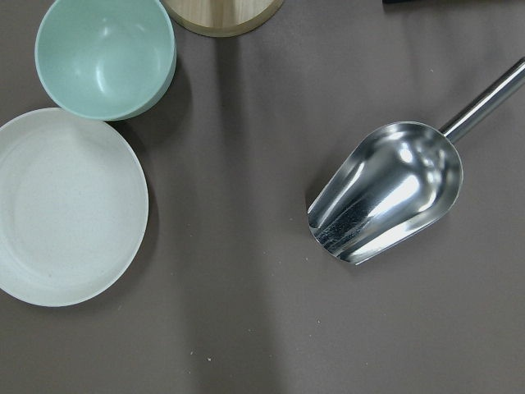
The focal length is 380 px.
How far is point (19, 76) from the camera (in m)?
0.416
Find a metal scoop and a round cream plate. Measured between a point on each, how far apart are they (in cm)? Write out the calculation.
Metal scoop: at (385, 193), depth: about 34.9 cm
Round cream plate: at (66, 206), depth: about 40.3 cm
Gap across the image: about 32.2 cm
Depth gap = 40.3 - 34.9 = 5.4 cm
Straight-line distance = sqrt(gap across the image^2 + depth gap^2) = sqrt(32.2^2 + 5.4^2) = 32.6 cm
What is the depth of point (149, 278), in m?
0.395
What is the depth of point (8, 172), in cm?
40.3
